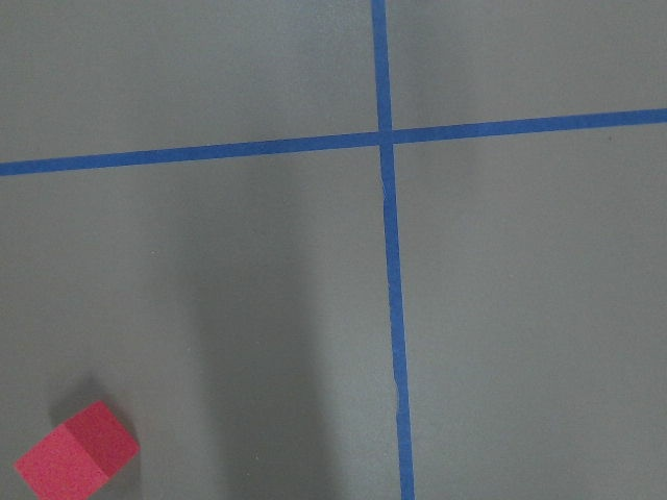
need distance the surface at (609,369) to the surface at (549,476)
9.3cm
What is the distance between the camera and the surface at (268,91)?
36.2cm
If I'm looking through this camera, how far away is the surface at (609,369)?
35.7cm
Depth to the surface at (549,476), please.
36.3cm
